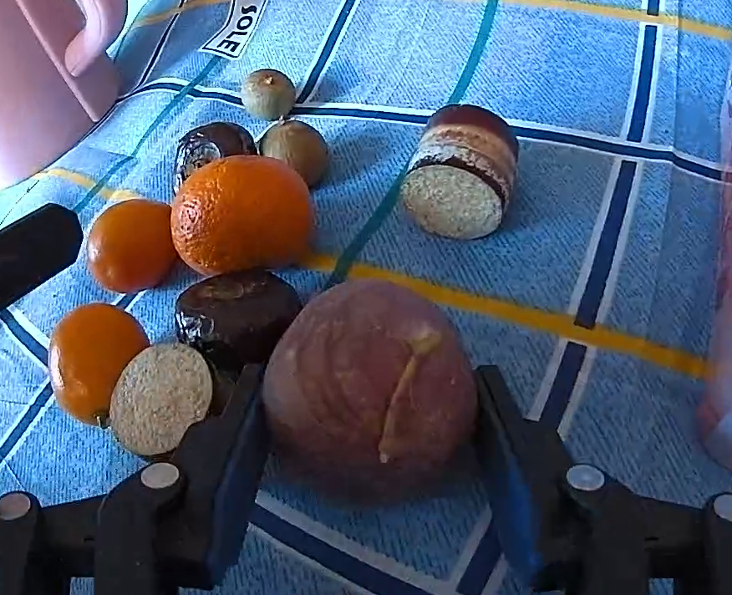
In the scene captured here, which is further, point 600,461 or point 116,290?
point 116,290

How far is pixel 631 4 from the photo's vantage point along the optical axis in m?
0.18

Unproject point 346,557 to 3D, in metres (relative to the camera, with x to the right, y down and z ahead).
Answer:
(-0.005, 0.063, 0.112)

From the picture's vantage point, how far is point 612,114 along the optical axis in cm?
17.6

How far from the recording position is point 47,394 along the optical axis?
0.16m

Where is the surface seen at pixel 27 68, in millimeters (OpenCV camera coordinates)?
(-213, -137, 246)

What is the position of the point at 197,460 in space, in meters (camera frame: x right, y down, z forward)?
(-0.029, 0.029, 0.084)

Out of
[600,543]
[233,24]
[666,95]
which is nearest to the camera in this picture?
[600,543]

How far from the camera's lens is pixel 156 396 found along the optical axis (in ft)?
0.39

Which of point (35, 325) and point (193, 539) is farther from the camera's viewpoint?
point (35, 325)

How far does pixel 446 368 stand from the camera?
9.7 centimetres

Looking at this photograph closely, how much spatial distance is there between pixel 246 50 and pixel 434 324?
239mm

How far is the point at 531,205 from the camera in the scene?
0.532 feet

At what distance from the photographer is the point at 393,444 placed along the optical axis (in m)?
0.09

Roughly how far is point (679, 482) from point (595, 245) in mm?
76

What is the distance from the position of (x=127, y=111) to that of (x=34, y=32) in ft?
0.28

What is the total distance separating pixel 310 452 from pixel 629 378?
0.08 m

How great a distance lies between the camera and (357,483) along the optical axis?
0.09 meters

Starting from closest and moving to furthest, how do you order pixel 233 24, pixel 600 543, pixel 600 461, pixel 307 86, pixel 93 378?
pixel 600 543 < pixel 600 461 < pixel 93 378 < pixel 307 86 < pixel 233 24

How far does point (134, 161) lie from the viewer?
9.60 inches

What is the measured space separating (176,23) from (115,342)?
27.5 centimetres

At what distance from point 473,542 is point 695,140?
6.31 inches

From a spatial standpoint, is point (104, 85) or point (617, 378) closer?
point (617, 378)
